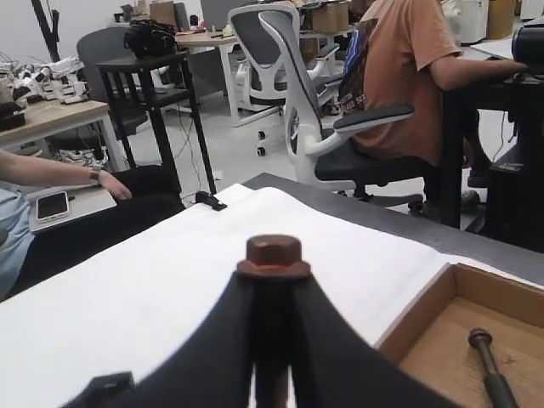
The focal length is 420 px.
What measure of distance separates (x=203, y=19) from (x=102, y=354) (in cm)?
390.3

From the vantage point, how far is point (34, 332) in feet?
1.661

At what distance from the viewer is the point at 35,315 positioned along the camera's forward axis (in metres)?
0.534

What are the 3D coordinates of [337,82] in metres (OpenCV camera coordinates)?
(0.313, -0.492, 1.982)

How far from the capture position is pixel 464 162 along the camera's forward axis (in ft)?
5.066

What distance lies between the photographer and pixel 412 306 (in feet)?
1.316

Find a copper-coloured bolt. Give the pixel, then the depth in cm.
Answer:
(273, 255), 10.8 cm

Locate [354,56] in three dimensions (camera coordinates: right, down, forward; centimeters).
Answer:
(29.0, -45.2, 146.3)

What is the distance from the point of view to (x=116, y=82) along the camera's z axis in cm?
210.7

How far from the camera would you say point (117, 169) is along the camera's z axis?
1812 millimetres

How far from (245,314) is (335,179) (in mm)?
1497

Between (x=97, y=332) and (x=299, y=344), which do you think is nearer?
(x=299, y=344)

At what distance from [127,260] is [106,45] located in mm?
2251

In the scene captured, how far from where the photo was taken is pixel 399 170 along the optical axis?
1538mm

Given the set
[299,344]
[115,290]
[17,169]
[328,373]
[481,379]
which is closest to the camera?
[328,373]

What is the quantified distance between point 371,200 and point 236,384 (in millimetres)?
1884

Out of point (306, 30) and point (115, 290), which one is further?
point (306, 30)

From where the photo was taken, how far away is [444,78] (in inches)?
50.07
